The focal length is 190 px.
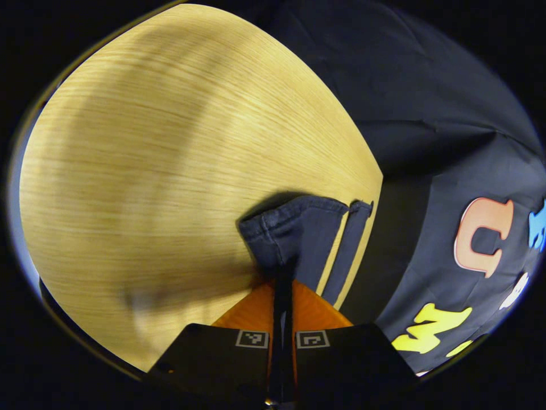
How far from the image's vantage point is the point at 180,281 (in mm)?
85

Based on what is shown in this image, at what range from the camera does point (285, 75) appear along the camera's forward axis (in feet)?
0.315

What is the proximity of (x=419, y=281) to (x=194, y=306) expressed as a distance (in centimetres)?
70.9

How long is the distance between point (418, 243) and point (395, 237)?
9.5 centimetres

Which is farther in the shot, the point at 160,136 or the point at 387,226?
the point at 387,226

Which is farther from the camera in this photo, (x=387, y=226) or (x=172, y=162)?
(x=387, y=226)

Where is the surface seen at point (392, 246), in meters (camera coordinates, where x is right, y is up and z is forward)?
(0.427, -0.169, 0.539)

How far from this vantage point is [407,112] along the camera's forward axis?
0.433 meters

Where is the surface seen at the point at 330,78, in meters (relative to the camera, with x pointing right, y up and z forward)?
(0.191, 0.519, 0.478)

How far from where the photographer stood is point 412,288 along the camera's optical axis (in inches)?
17.82

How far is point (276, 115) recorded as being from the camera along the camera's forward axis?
0.345 ft

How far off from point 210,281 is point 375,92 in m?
0.714

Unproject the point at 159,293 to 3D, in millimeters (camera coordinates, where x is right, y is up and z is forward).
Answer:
(-64, -54, 75)

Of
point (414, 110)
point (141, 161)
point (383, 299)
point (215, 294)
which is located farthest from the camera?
point (383, 299)

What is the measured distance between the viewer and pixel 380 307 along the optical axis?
0.521 m

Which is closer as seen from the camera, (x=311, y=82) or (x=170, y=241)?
(x=170, y=241)

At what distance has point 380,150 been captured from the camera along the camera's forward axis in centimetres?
58.6

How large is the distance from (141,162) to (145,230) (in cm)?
3.4

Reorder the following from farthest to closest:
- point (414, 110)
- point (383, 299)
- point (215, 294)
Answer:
1. point (383, 299)
2. point (414, 110)
3. point (215, 294)

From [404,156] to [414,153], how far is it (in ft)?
0.147

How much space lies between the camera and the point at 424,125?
428 mm

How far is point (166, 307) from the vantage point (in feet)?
0.256

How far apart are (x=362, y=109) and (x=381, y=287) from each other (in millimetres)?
785
